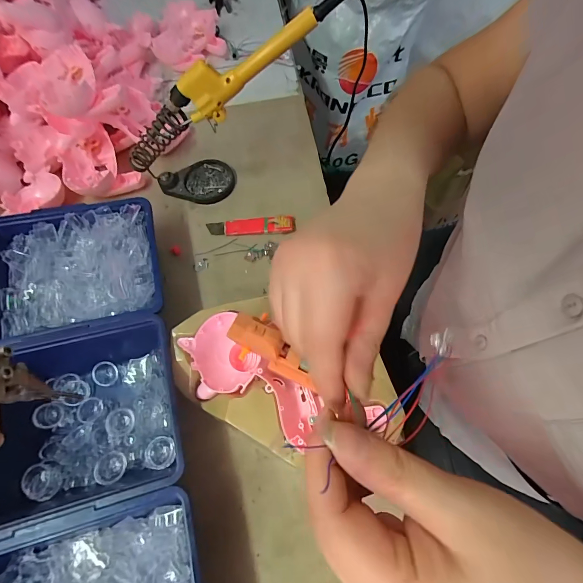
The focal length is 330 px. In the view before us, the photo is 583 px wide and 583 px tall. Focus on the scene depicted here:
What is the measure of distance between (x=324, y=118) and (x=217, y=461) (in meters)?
0.73

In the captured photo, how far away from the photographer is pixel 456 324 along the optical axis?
10.68 inches

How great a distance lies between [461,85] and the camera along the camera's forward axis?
0.880 feet

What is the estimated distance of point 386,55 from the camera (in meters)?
0.67

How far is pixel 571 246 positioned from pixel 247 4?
72.6cm

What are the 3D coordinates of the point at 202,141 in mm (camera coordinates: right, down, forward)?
(-128, -215, 470)

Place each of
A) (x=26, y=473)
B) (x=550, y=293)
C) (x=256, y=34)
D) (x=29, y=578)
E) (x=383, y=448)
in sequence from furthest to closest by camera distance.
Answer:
1. (x=256, y=34)
2. (x=26, y=473)
3. (x=29, y=578)
4. (x=550, y=293)
5. (x=383, y=448)

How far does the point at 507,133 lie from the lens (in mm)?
219

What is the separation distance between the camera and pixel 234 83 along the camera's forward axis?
0.33 meters

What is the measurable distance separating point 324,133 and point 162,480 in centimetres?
77.1

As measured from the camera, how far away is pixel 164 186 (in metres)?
0.42

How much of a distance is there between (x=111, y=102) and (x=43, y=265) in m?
0.20

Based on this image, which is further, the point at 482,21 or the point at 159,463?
the point at 482,21

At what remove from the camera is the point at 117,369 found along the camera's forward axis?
0.34 meters

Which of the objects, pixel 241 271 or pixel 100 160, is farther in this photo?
pixel 100 160

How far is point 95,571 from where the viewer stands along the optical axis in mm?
241

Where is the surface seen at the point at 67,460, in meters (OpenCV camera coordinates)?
(-0.202, 0.152, 0.296)

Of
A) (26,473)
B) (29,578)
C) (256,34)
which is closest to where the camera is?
(29,578)

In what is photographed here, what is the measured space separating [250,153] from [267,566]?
0.46 m

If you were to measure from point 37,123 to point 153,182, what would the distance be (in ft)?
0.65

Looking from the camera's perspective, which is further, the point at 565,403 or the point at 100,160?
the point at 100,160

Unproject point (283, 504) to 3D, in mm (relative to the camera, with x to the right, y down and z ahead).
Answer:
(-7, 188, 288)

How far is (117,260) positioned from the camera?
0.34m
